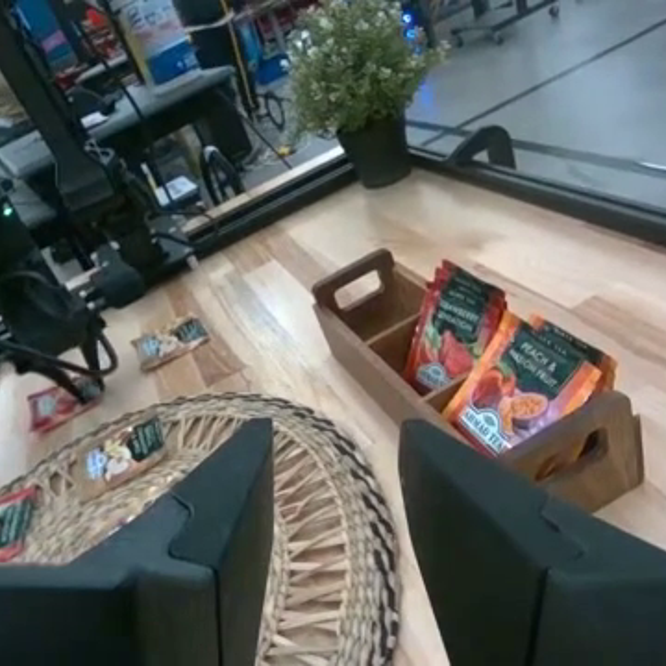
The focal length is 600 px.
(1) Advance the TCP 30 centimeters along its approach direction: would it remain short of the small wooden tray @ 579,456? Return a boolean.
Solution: False
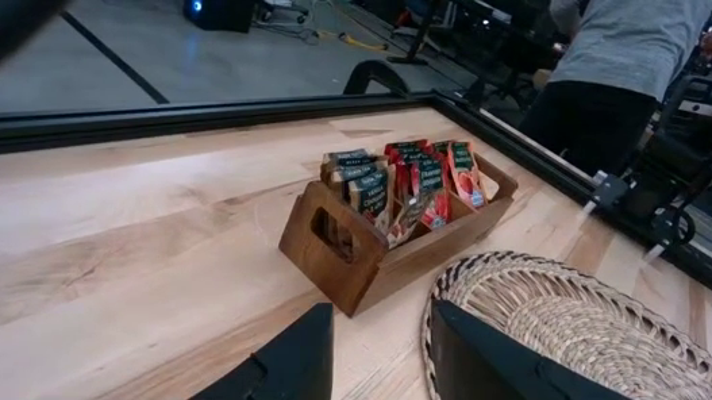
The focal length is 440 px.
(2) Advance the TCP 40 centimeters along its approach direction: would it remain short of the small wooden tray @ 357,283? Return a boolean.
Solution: False
